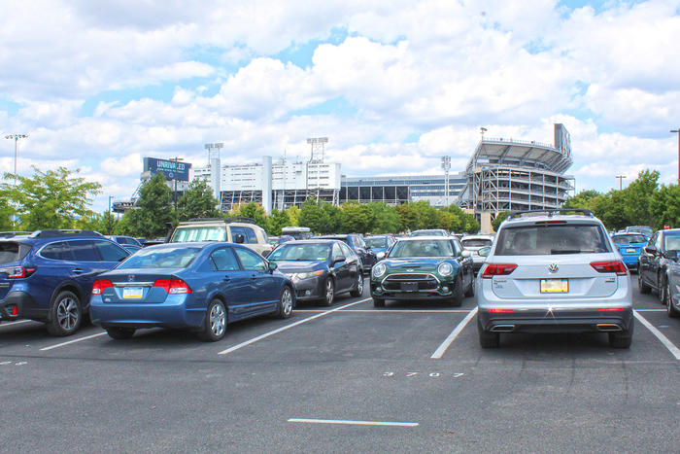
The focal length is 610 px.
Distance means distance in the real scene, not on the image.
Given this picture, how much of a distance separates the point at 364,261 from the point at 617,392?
58.5 ft

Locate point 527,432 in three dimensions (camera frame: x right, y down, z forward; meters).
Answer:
(1.41, 1.54, 4.56)

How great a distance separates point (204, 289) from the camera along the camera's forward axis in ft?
28.9

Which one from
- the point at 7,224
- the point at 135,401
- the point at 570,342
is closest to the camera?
the point at 135,401

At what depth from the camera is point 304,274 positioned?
43.0 feet

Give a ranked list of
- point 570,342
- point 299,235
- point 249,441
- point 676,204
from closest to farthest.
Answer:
point 249,441
point 570,342
point 299,235
point 676,204

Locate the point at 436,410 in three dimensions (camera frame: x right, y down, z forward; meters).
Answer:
(0.83, 1.57, 5.19)

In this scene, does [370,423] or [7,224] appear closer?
[370,423]

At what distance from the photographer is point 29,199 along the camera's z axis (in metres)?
31.4

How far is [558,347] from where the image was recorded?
26.2 feet

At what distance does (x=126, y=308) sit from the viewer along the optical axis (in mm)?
8477

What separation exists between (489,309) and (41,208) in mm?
29392

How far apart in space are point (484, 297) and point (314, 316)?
4.95 metres

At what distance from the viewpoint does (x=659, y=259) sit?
12.7m

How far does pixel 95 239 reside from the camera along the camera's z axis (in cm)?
1110

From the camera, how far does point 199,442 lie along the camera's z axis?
14.7ft

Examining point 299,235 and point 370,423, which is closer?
point 370,423

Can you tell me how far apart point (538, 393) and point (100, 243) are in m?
8.48

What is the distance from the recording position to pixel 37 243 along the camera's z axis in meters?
9.66

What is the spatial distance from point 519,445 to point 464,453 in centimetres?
42

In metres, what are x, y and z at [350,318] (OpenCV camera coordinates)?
(0.19, 1.70, 11.30)

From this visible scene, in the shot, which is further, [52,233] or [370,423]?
[52,233]

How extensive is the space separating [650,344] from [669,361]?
1088 millimetres
